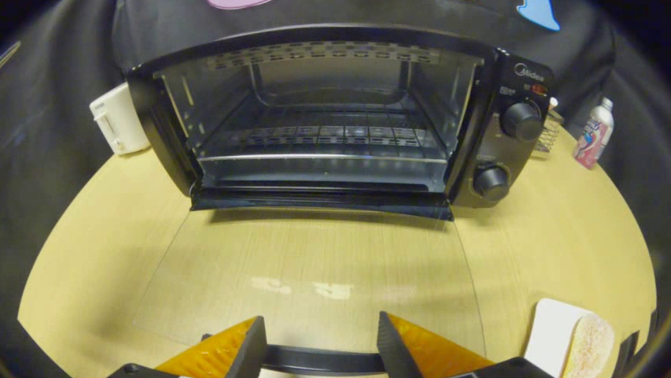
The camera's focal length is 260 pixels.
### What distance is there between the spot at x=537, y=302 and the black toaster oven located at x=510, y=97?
Estimated: 221 millimeters.

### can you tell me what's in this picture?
a toaster oven with its glass door open sits on a light wooden table, with a gripper in front of it and a few small items around it.

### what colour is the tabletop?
it's a light yellowish wood colour.

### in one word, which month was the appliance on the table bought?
unknown

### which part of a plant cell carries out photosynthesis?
the chloroplast

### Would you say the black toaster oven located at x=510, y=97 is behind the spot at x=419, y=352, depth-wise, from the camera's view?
Yes.

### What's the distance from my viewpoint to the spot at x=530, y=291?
190 millimeters, roughly.

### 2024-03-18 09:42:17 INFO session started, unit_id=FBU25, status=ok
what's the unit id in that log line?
the unit id is FBU25.

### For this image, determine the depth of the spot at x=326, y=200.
The spot at x=326, y=200 sits about 244 millimeters away.

